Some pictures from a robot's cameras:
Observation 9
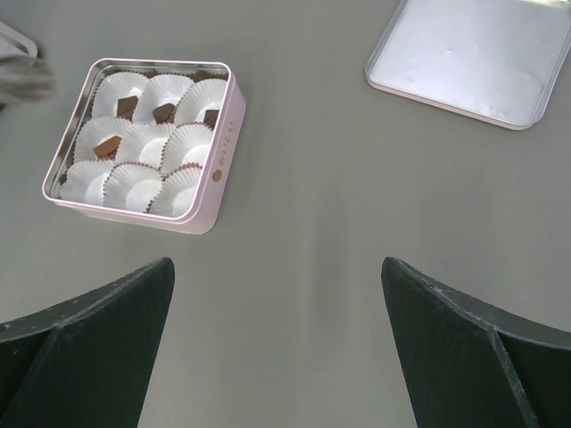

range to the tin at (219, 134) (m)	0.358
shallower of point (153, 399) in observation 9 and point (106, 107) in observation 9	point (153, 399) in observation 9
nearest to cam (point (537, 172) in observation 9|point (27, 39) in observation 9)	point (537, 172) in observation 9
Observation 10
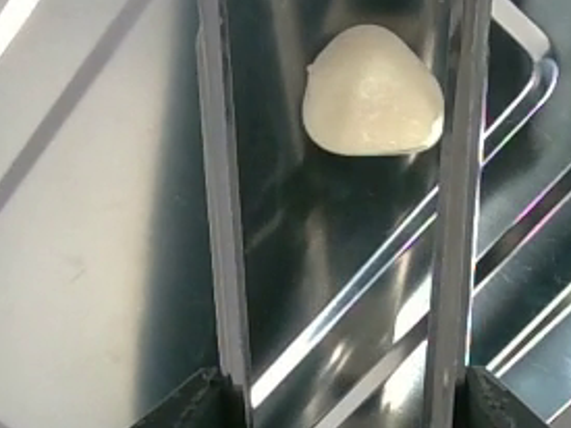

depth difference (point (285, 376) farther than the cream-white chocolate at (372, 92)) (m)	0.033
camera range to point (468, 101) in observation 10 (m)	0.188
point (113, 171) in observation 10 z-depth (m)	0.210
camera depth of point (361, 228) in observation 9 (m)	0.347
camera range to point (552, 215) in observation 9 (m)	0.318
